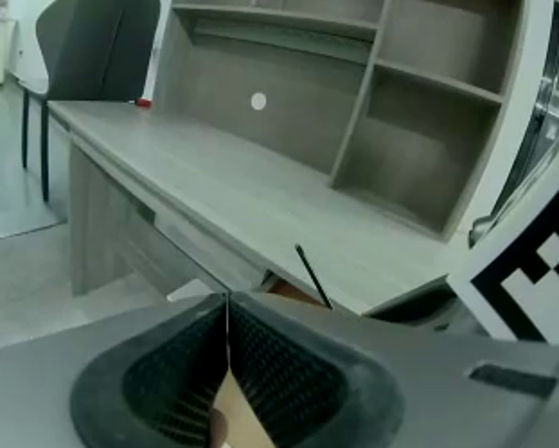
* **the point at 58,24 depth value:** 45.5 centimeters
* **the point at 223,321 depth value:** 11.0 centimeters
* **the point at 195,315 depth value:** 9.3 centimeters
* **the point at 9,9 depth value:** 166.6 centimeters
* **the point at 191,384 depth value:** 9.2 centimeters
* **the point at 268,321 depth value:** 9.4 centimeters
